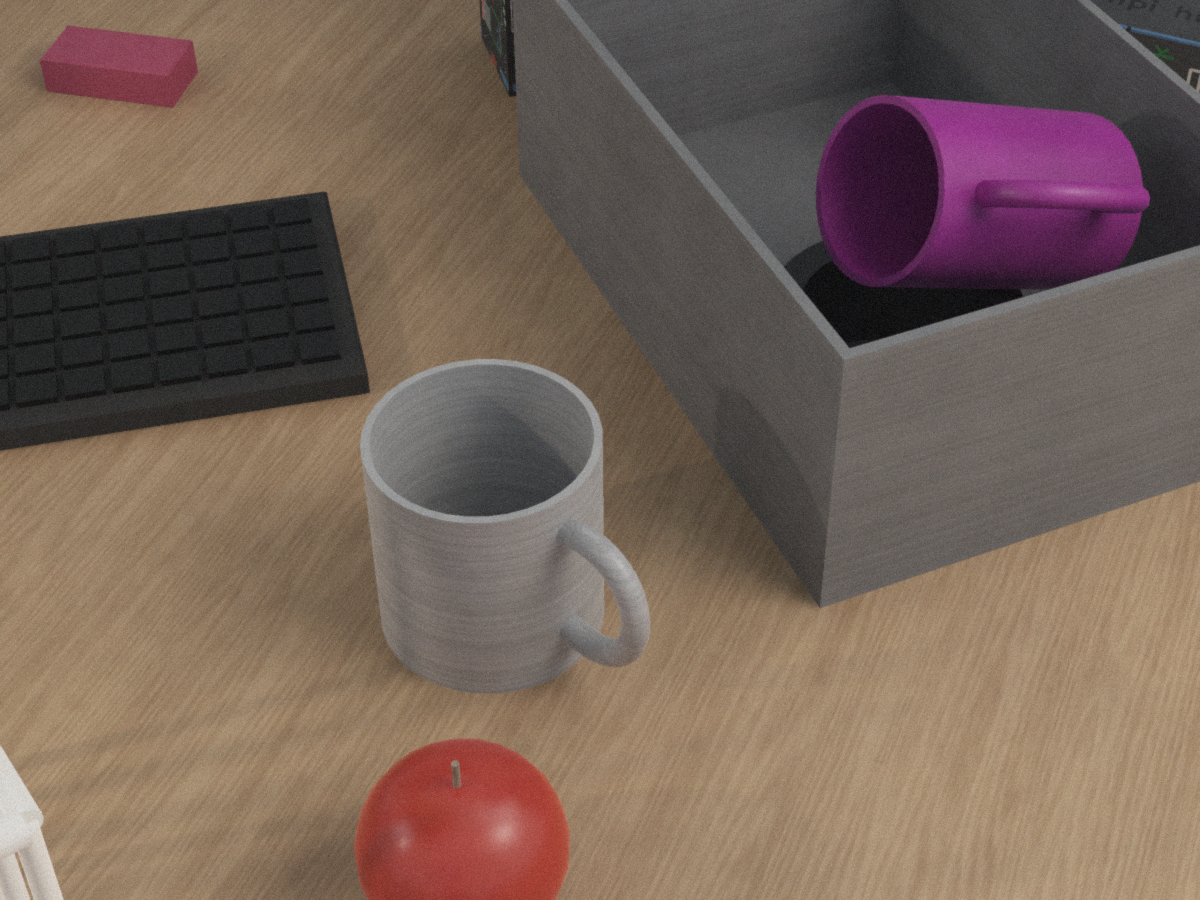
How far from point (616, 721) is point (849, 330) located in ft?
0.737

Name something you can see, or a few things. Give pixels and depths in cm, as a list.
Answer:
- mug [503,568]: 67.4 cm

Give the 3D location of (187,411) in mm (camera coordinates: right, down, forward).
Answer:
(-167, -16, 817)

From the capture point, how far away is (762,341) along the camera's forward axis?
725 mm

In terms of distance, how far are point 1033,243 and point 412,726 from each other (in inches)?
11.27

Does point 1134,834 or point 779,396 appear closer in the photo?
point 1134,834

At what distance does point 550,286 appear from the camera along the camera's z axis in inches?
34.88

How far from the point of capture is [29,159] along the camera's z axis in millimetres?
960

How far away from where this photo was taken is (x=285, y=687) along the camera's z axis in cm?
71.9

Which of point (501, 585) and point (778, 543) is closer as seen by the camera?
point (501, 585)

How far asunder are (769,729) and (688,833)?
0.053m

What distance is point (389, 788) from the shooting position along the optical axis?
24.28 inches

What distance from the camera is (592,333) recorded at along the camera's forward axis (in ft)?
2.829

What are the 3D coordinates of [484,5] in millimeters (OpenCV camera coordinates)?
(-58, -222, 1010)

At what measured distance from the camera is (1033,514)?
0.762 m

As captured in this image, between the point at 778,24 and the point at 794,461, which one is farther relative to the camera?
the point at 778,24

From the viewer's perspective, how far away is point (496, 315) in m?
0.872

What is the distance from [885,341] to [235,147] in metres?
0.414
